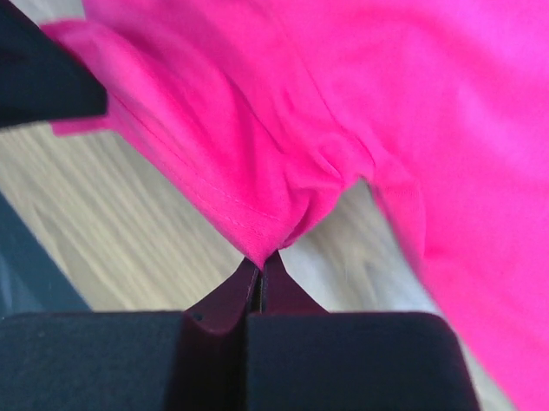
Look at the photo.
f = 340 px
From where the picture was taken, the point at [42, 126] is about 0.22 meters away.
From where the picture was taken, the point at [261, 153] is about 0.16 meters away.
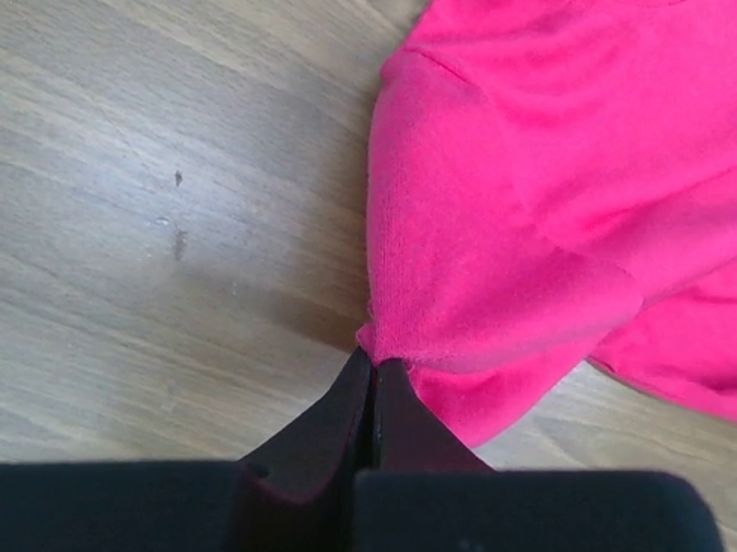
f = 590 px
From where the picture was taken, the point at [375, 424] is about 0.10 meters away.
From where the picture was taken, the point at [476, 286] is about 0.24 meters away.
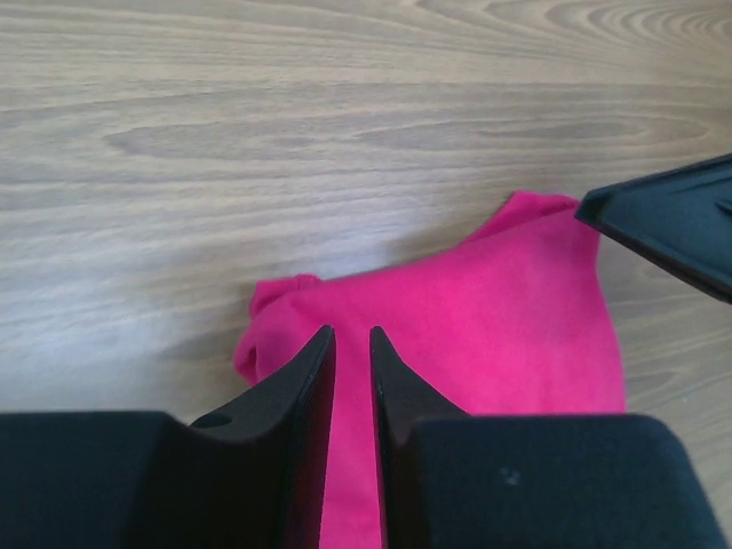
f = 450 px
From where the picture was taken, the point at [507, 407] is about 0.23 meters away.
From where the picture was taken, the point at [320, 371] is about 0.10 meters away.
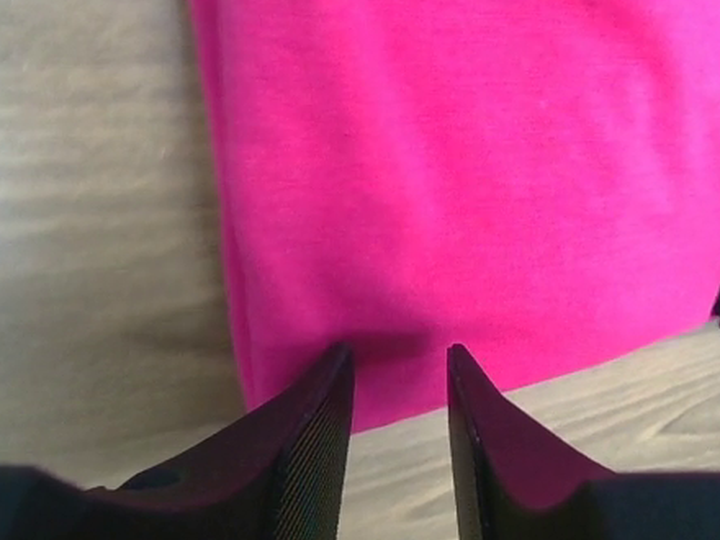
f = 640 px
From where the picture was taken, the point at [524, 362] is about 0.18 meters away.
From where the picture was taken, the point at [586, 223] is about 0.17 meters away.
